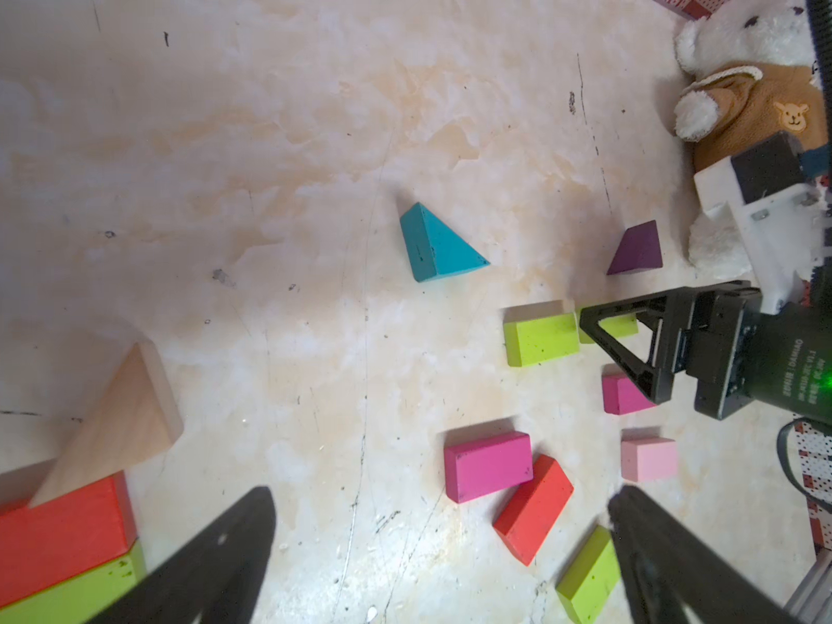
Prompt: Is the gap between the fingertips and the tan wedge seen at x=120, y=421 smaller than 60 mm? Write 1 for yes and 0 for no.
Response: 0

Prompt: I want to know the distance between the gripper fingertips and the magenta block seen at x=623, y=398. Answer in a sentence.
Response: It's 248 mm.

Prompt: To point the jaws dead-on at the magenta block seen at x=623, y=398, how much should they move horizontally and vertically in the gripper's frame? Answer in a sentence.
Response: Shift 150 mm to the right and 106 mm down.

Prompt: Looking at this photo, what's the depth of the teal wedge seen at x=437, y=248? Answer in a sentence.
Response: It's 201 mm away.

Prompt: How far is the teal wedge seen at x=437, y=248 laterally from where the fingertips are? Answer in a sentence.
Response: That's 3 mm to the left.

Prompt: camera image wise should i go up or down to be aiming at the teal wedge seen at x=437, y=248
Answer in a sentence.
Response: Shift up.

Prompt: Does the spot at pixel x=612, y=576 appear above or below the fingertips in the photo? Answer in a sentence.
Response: The spot at pixel x=612, y=576 appears below the fingertips in the photo.

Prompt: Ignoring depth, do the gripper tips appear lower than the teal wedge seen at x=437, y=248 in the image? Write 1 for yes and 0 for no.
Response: 1.

